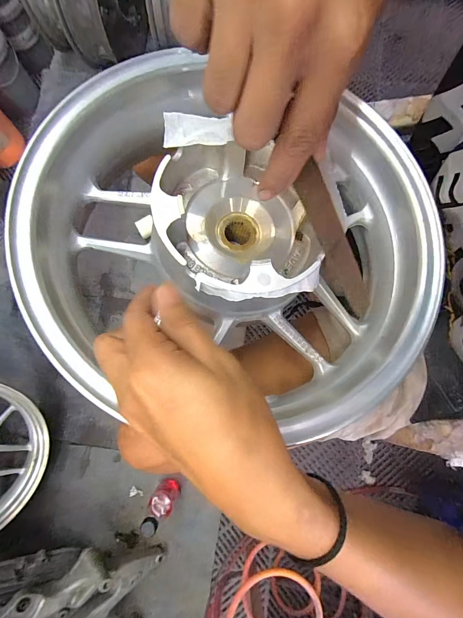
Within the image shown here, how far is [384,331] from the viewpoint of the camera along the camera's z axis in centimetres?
27.9

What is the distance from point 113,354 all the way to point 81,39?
1004mm

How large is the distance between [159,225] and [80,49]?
37.26 inches

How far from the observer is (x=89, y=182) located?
0.962 feet

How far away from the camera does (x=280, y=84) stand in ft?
0.462

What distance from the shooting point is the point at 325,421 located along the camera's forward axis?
0.738 feet

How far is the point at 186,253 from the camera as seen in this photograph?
0.257 metres

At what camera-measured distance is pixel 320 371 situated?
278 millimetres

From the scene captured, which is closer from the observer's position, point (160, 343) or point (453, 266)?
point (160, 343)

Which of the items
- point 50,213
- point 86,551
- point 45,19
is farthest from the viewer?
point 45,19

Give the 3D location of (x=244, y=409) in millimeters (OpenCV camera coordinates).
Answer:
(6, 50, 151)

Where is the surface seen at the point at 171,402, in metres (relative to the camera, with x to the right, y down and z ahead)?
(-0.029, 0.045, 0.146)

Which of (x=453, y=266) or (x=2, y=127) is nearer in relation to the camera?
(x=453, y=266)

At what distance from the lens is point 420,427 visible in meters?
0.372

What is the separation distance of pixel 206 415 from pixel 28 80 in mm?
1267

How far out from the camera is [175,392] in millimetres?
144

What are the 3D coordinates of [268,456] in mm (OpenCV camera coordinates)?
(17, 71, 146)

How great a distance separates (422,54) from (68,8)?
2.645 feet

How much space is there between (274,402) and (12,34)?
123.9 cm

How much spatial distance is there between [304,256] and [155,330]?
0.156 meters

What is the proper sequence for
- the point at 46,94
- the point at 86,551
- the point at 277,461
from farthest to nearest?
the point at 46,94 → the point at 86,551 → the point at 277,461

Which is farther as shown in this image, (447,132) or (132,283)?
(132,283)

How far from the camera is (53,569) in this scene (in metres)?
0.598
